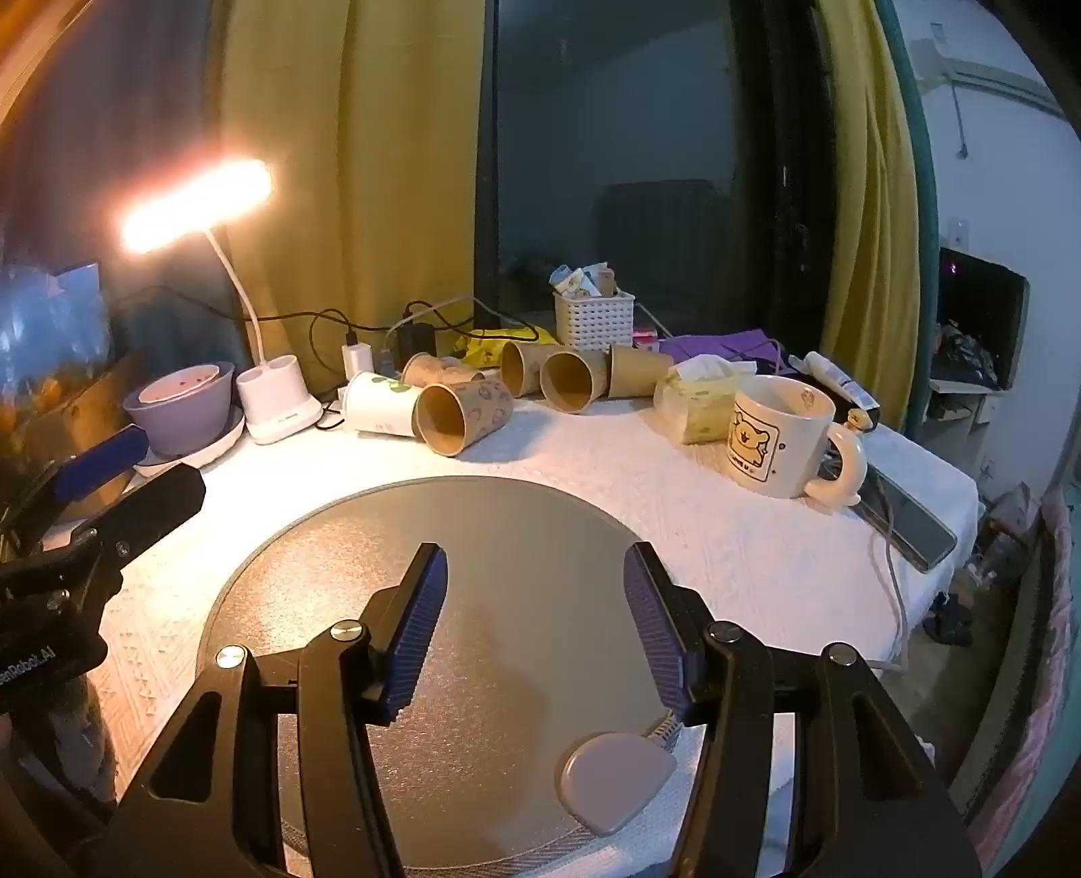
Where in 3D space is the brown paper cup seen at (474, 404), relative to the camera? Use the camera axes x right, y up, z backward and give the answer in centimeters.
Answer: [-5.8, 3.6, -38.5]
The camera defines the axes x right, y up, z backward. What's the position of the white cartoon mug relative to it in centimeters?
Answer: [19.6, 1.1, -29.1]
